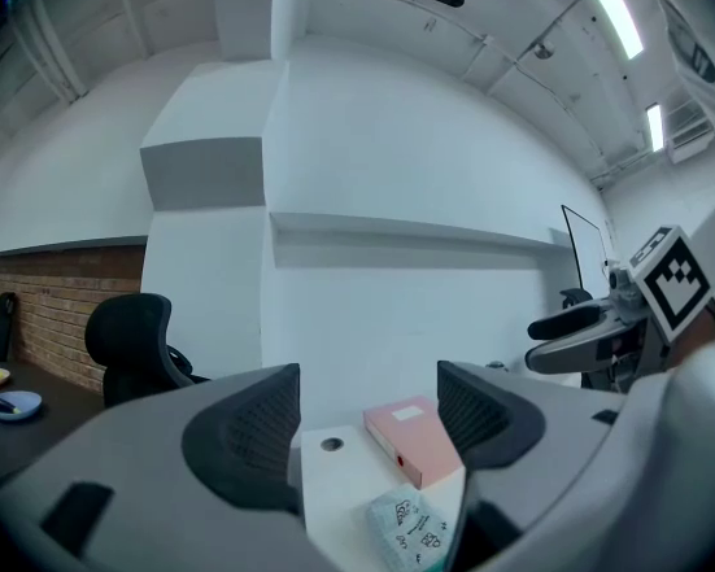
Which of the point at (206,140) and the point at (312,362) is the camera farther from? Answer: The point at (312,362), it's more distant.
Checking: how far is the point at (418,335) from my camera right now? Answer: 81.1 centimetres, roughly.
From where this photo was taken, how far away is the point at (190,244)? Answer: Maybe 48.4 centimetres.
Say the depth of the point at (332,378). Answer: 70.7 centimetres.
What's the depth of the point at (242,201) in this frame? Answer: Approximately 52.5 centimetres.
In this picture, how far from the camera is the point at (471,267)? Answer: Its depth is about 93.7 centimetres.
